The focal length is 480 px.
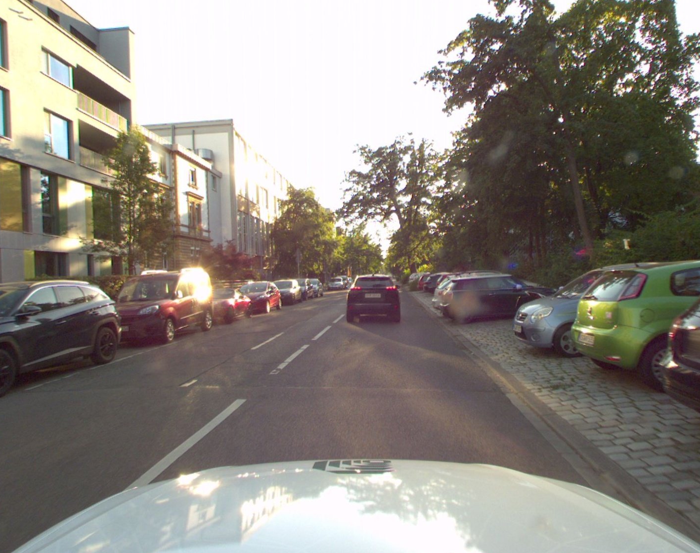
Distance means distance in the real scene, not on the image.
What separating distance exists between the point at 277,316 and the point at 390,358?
10983 millimetres

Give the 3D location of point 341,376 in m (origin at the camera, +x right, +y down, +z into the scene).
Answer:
(-0.13, 1.46, 7.06)

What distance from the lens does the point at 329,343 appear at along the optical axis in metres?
10.6

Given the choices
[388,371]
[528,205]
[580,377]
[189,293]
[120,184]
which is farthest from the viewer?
[120,184]

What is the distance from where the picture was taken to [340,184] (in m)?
62.4

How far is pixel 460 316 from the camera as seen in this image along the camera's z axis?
579 inches

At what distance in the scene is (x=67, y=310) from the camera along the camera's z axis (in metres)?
8.36

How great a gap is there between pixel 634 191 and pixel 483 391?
14.9 meters

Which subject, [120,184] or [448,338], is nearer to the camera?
[448,338]

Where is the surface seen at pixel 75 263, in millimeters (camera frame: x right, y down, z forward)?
(-13960, -645, 24171)

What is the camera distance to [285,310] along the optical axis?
22444 mm

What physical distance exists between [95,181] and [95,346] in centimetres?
2034

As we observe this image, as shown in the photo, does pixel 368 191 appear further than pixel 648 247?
Yes

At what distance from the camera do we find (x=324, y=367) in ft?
25.6

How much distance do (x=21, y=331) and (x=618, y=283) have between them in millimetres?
8419

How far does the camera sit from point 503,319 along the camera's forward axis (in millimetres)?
14575

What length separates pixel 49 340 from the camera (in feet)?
25.3

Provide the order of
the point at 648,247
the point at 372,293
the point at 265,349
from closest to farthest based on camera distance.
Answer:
the point at 265,349, the point at 648,247, the point at 372,293

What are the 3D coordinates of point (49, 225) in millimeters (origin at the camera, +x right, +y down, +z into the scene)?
(-14524, -2430, 22968)

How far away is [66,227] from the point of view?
23617 millimetres

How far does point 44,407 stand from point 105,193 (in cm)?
2101

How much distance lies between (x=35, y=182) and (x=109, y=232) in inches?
151

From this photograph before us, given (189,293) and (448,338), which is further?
(189,293)
